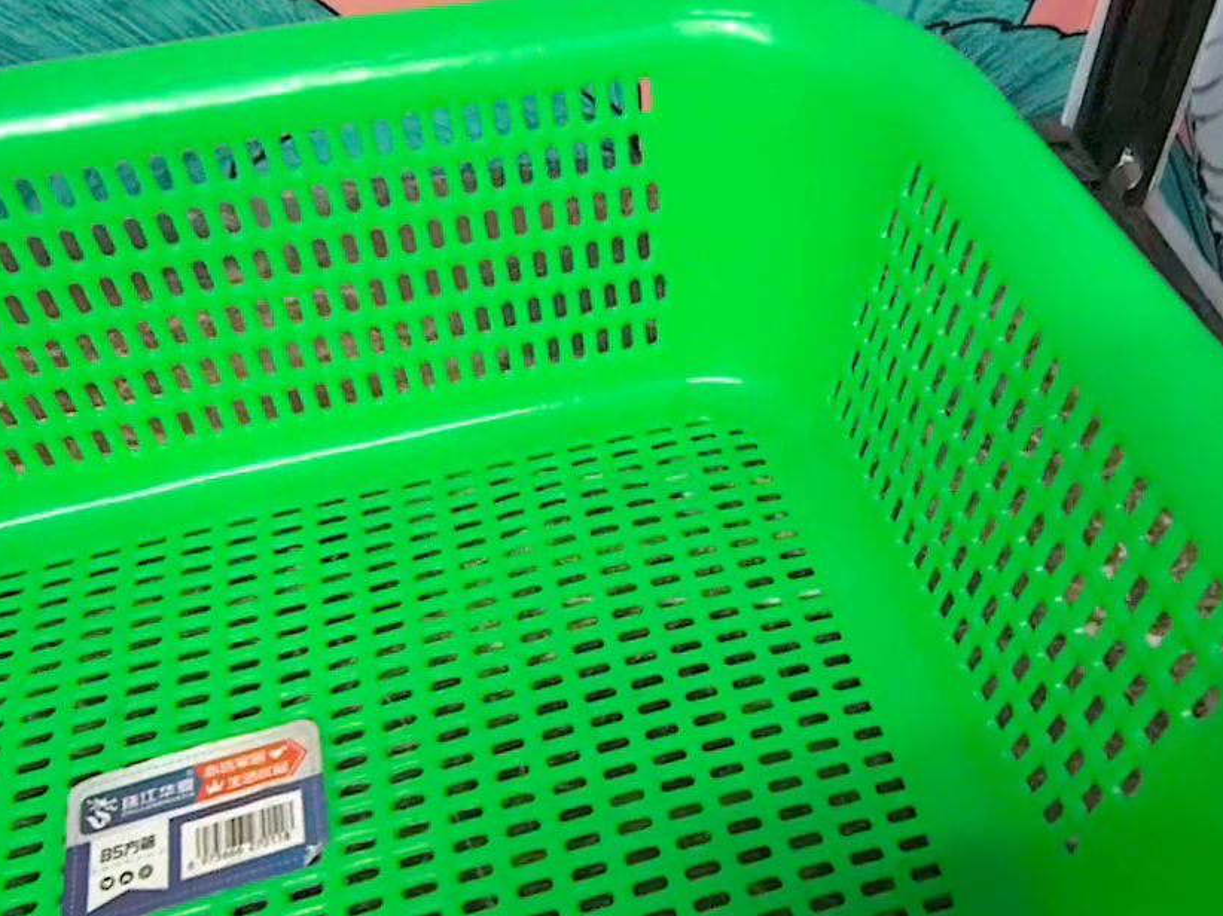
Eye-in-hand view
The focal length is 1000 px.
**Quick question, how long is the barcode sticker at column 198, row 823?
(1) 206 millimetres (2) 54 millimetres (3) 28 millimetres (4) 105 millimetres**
2

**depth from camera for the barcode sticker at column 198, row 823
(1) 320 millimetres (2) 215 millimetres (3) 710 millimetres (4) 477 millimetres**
2

